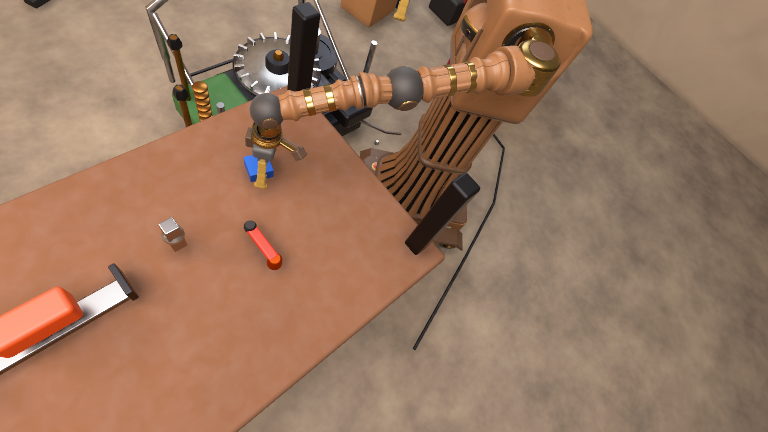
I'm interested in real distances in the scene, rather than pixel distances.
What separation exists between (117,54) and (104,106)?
0.339m

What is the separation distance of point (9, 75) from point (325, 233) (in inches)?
75.69

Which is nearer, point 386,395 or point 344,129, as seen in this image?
point 386,395

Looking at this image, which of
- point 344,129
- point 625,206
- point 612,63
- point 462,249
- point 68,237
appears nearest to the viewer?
point 68,237

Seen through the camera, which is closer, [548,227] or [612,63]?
[548,227]

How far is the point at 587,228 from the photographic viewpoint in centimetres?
236.0

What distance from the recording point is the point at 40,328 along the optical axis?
70.5 centimetres

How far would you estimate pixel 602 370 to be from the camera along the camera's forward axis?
1.981 m

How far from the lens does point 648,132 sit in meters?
2.908

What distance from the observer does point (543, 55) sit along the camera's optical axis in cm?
91.2

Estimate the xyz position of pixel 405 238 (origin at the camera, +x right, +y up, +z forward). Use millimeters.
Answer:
(58, -61, 1087)

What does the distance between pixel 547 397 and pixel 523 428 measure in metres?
0.192

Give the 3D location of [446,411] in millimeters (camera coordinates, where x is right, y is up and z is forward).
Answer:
(265, -828, 1710)

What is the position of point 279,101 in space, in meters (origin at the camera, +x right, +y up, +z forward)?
(-0.214, 0.234, 0.826)

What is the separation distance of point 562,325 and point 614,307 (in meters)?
0.365

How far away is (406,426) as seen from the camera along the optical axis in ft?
5.397

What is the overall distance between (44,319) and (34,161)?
56.08 inches

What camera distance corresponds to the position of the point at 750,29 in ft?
8.885

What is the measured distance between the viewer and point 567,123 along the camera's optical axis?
272.5 centimetres

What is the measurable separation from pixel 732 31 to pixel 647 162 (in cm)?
108.6

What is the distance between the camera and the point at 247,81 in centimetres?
186.0

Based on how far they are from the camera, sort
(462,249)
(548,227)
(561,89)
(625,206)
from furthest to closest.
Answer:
(561,89), (625,206), (548,227), (462,249)

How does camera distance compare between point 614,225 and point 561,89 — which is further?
point 561,89
